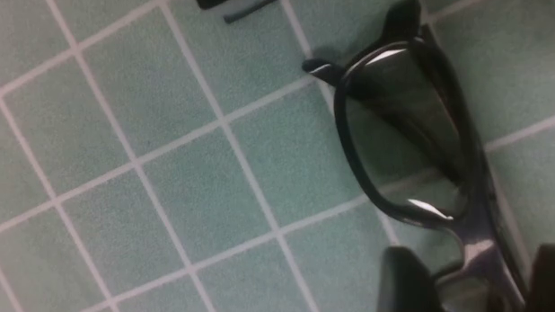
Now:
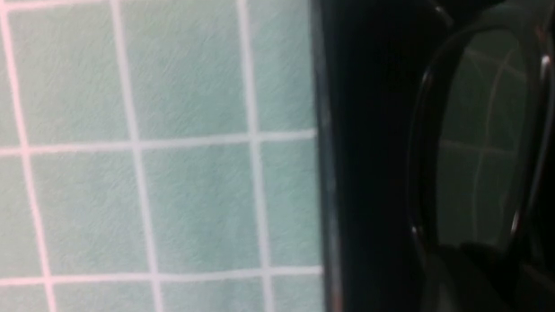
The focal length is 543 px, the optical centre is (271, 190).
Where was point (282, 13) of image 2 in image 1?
out of view
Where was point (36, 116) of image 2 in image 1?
out of view
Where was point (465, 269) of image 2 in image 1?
on the gripper
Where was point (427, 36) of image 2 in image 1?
out of view
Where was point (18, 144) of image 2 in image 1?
out of view
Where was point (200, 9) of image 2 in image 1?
out of view
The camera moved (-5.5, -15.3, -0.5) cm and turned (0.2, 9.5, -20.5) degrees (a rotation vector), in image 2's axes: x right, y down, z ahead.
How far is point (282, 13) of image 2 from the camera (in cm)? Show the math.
In image 1: out of view, so can't triangulate
Depth ≈ 21.4 cm
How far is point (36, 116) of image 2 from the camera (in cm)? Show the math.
In image 1: out of view, so can't triangulate
Depth ≈ 22.8 cm
